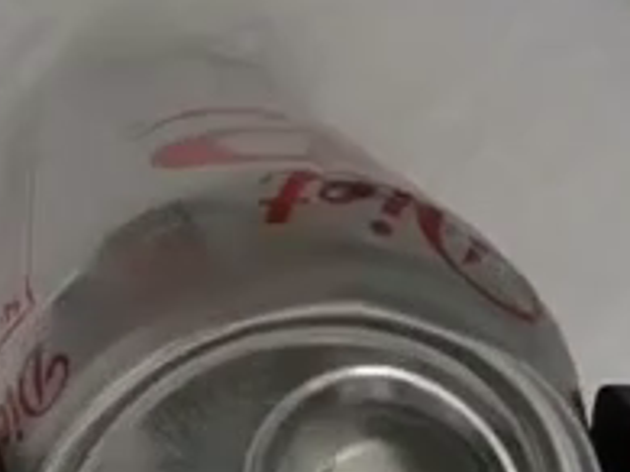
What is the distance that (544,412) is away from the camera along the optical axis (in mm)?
91

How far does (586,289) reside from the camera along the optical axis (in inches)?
9.21

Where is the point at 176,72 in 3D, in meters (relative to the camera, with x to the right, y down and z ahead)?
(-0.026, -0.030, 0.191)

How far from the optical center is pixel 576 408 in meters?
0.094

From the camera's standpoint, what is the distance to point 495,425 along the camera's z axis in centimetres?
9.0

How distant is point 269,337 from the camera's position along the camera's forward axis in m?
0.083

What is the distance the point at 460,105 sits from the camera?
215mm

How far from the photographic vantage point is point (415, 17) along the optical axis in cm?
20.7

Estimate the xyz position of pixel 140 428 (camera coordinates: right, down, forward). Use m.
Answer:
(-0.014, 0.015, 0.083)

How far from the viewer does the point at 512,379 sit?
0.089m

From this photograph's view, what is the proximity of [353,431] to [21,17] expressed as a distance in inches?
5.08

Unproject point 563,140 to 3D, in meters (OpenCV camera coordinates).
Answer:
(0.049, -0.019, 0.223)

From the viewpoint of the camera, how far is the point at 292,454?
86mm
